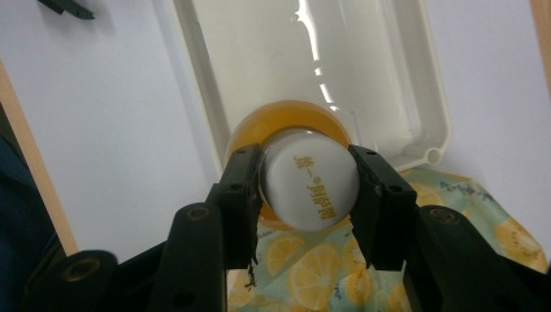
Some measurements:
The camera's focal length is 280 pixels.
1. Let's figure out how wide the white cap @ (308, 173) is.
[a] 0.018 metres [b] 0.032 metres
b
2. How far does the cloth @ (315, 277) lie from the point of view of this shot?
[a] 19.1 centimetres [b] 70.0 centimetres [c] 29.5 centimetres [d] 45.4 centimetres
a
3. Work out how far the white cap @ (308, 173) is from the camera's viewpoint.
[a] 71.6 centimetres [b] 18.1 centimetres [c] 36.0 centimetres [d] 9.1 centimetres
d
